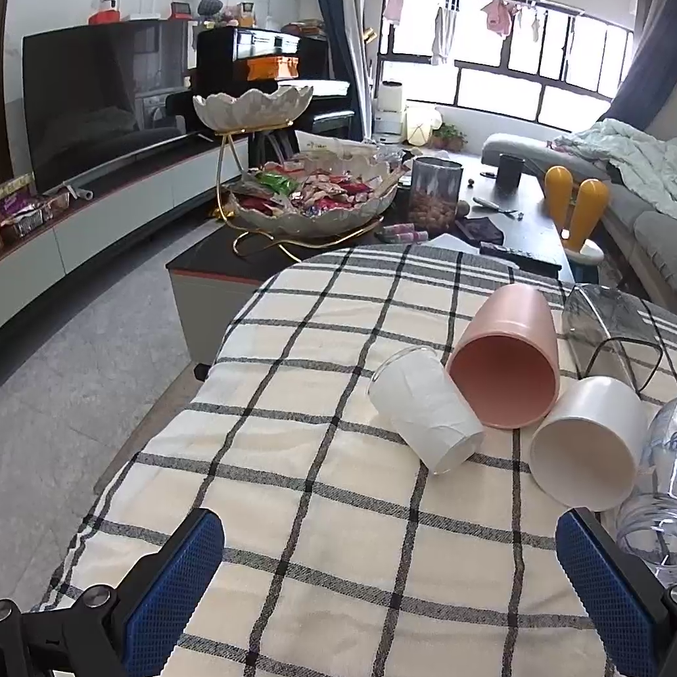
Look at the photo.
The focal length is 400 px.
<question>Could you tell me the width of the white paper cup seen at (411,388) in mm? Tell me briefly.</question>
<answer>44 mm, roughly.</answer>
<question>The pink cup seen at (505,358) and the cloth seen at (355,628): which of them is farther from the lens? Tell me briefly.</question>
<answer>Probably the pink cup.</answer>
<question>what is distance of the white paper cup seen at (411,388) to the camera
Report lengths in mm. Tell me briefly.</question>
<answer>Estimated at 229 mm.</answer>
